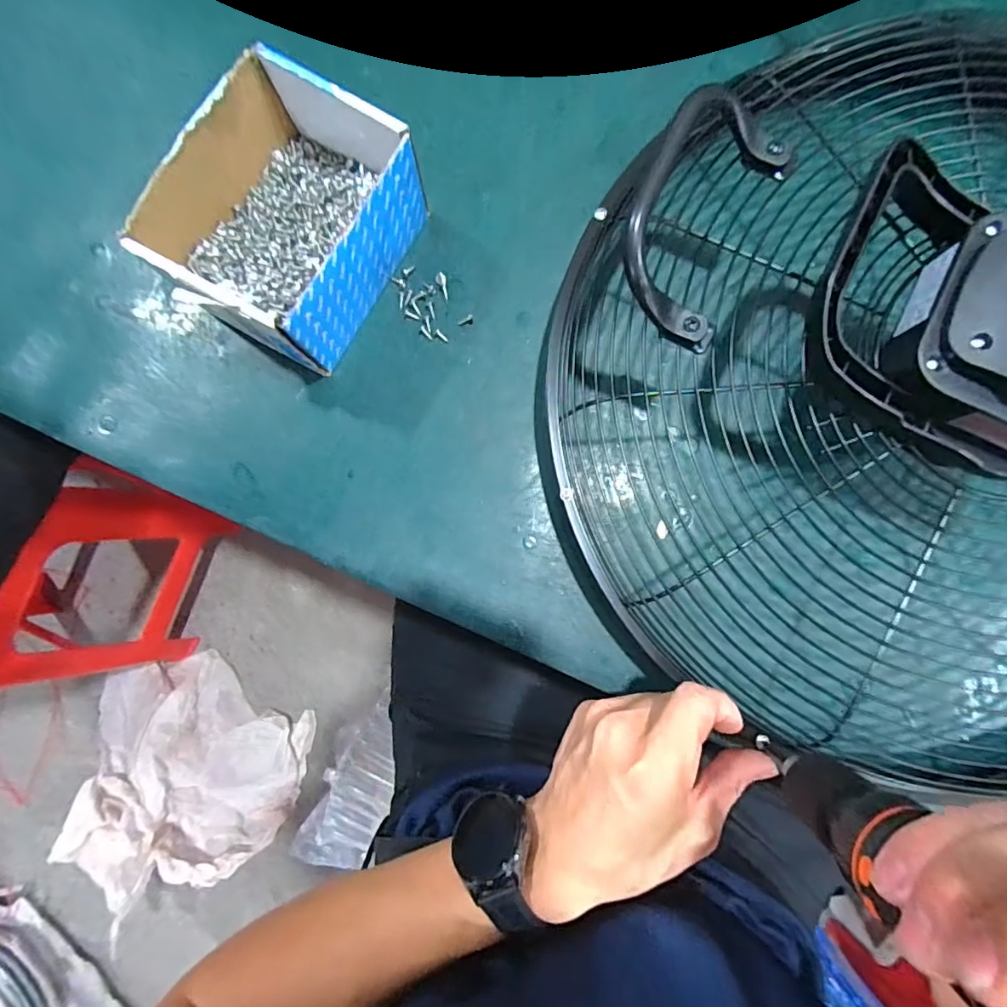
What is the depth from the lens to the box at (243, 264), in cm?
30.8
